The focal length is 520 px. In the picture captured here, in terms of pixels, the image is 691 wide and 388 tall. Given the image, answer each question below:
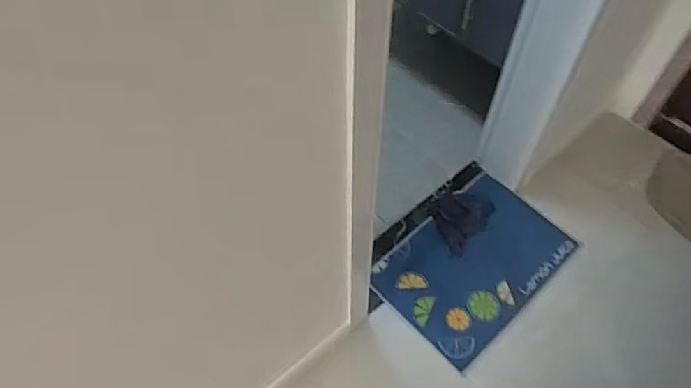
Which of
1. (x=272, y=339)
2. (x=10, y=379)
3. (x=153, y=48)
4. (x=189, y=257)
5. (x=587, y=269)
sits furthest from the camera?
(x=587, y=269)

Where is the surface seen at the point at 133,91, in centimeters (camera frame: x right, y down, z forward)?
(-46.6, -22.5, 114.7)

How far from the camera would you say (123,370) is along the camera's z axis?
1144 millimetres

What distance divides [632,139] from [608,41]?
0.41m

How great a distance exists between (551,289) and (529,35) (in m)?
0.78

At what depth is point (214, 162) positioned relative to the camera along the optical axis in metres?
1.34

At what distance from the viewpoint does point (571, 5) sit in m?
1.28

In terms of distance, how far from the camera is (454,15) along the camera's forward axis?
171.2cm

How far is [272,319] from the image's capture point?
4.623 feet

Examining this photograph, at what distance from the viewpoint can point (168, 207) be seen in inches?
48.70

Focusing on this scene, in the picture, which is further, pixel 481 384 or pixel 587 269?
pixel 587 269

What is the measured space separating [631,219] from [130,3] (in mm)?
1631

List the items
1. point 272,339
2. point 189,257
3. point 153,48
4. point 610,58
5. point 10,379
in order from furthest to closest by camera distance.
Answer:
point 610,58
point 272,339
point 189,257
point 153,48
point 10,379

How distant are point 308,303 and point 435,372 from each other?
0.41 m

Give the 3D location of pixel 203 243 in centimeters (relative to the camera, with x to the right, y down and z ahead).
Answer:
(-35.5, 12.5, 130.4)

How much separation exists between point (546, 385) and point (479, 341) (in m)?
0.21

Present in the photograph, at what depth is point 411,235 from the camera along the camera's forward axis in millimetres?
1717

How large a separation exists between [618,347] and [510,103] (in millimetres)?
790

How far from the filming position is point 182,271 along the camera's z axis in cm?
126.5

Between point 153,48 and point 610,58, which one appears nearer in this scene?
point 153,48

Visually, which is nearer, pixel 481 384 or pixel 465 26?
pixel 481 384

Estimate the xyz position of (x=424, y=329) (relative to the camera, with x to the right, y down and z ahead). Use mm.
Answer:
(236, 407, 1564)

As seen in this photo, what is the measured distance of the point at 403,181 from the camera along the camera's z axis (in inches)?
72.78
